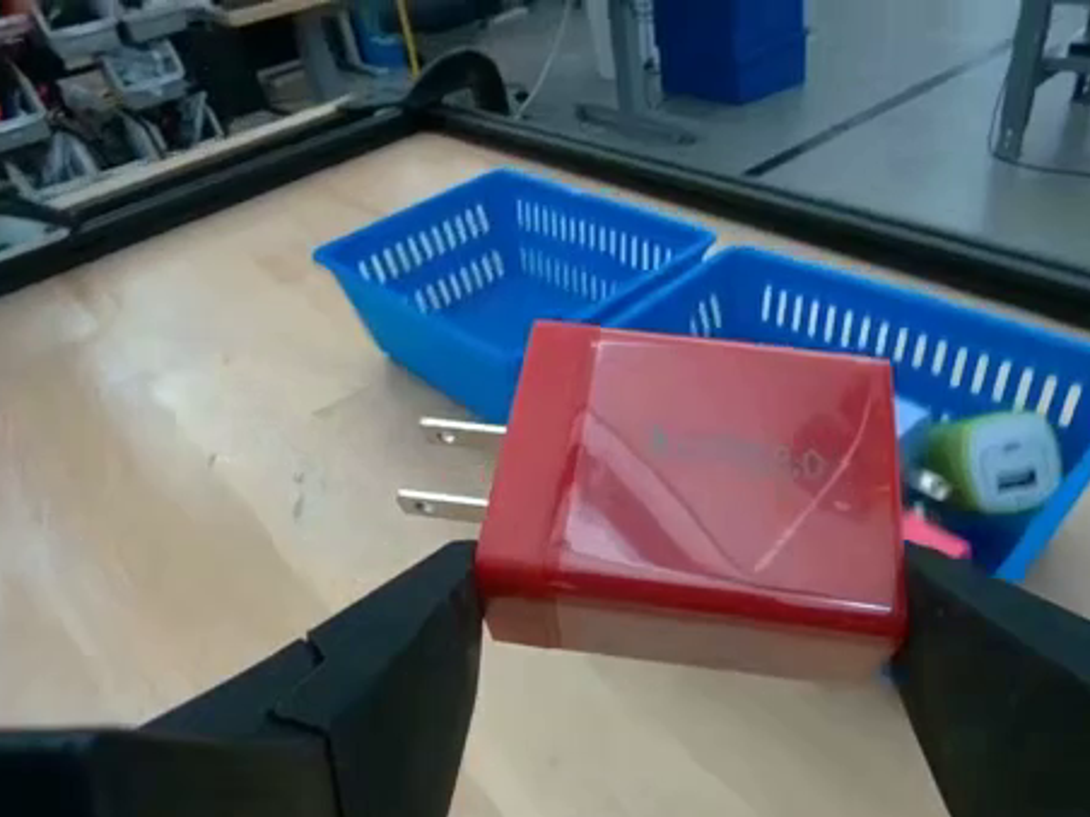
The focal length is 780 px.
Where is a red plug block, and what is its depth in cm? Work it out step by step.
Position in the image: (690, 492)
Edge pixels: (493, 480), (903, 526)
Apparent size = √((903 - 493)² + (526 - 480)²) = 413 px
True size ≈ 5.3 cm
Depth = focal length · true size / apparent size = 780 · 5.3 / 413 = 10.0 cm
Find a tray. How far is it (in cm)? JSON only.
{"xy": [1083, 374], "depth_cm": 23.0}
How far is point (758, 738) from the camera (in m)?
0.212
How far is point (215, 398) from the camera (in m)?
0.382
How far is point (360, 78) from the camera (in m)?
3.223
